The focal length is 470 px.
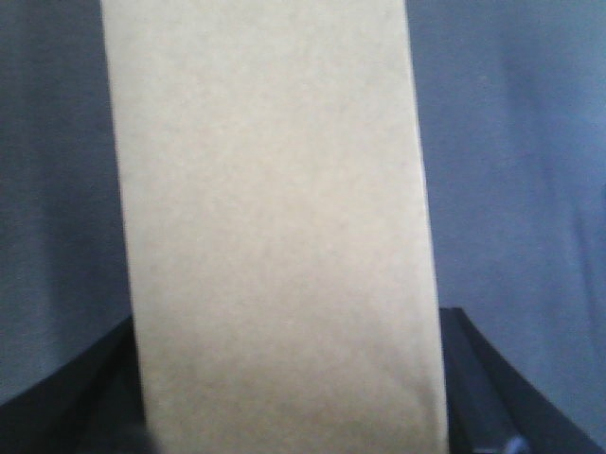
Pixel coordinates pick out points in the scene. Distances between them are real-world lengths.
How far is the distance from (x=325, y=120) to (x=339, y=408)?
0.047 meters

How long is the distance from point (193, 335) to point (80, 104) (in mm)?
222

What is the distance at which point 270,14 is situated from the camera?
0.262 ft

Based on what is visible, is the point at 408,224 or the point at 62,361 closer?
the point at 408,224

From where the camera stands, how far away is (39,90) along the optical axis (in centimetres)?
25.3

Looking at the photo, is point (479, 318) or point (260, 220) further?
point (479, 318)

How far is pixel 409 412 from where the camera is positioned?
0.244ft

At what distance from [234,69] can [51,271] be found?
0.205 meters

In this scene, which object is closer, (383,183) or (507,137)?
(383,183)

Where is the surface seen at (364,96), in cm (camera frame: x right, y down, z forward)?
(1.2, -1.9, 8.0)

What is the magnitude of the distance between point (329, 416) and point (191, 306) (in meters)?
0.028

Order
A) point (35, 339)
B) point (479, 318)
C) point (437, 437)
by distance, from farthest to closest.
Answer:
1. point (479, 318)
2. point (35, 339)
3. point (437, 437)

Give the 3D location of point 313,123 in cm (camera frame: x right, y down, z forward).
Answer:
(0.4, -1.4, 7.9)

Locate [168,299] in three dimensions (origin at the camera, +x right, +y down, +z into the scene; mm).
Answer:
(-21, 16, 79)

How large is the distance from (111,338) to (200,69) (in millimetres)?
53

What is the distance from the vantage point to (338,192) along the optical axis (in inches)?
3.07

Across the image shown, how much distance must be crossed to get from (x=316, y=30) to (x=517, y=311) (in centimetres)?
40.7

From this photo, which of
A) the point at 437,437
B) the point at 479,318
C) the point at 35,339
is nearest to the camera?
the point at 437,437

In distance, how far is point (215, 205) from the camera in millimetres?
79

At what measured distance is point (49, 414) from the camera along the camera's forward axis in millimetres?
67

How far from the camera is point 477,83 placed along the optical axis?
440mm

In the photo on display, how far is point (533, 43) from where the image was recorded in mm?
497

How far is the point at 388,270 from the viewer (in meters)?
0.077
